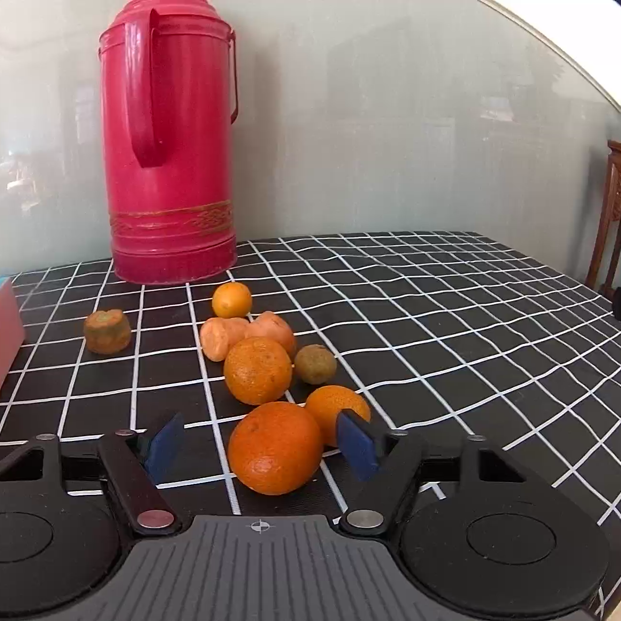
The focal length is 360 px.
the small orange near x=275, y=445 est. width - 4.0 cm.
